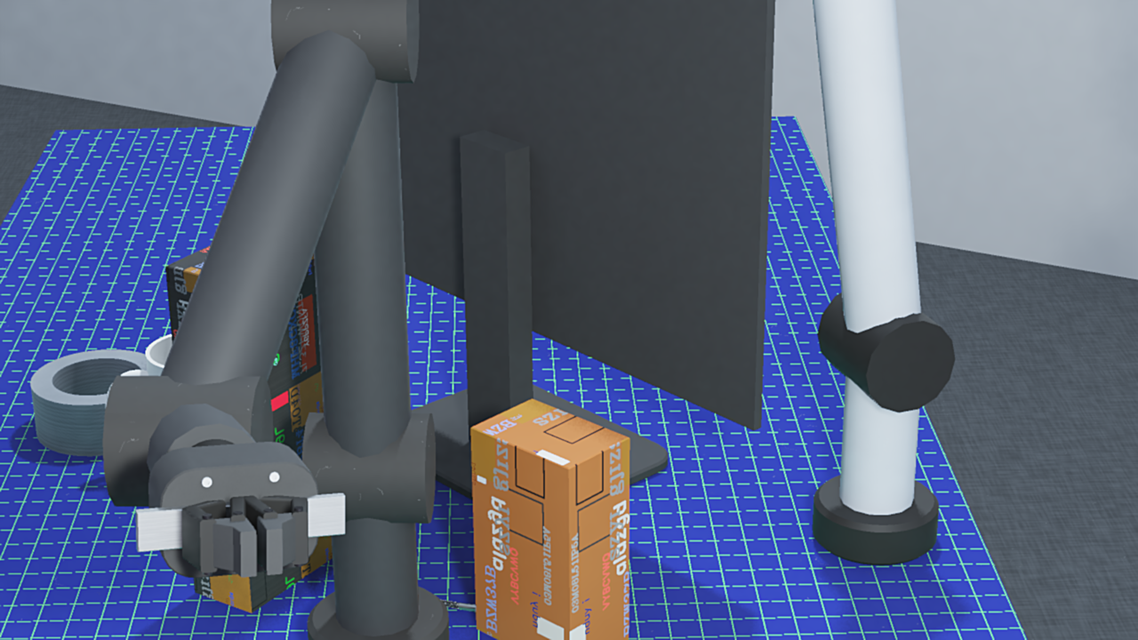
Which is further into the scene, the spot at pixel [609, 335] or the spot at pixel [203, 531]?
a. the spot at pixel [203, 531] b. the spot at pixel [609, 335]
b
Depth estimate for the box seen at [550, 526], please.
a. 65 centimeters b. 143 centimeters c. 30 centimeters
b
Between the monitor seen at [592, 199] and the spot at pixel [388, 241], which is at greater depth?
a. the monitor seen at [592, 199] b. the spot at pixel [388, 241]
a
Distance of the spot at pixel [246, 335] from the lens?
a. 120 centimeters b. 525 centimeters c. 251 centimeters d. 57 centimeters
a
distance camera the spot at pixel [803, 197]
a. 234 centimeters b. 166 centimeters
a
From the camera, how far is the spot at pixel [383, 268]?
a. 73 centimeters b. 134 centimeters
b
From the camera, how far is the spot at pixel [86, 522]?
a. 236 centimeters b. 334 centimeters c. 167 centimeters d. 472 centimeters
c
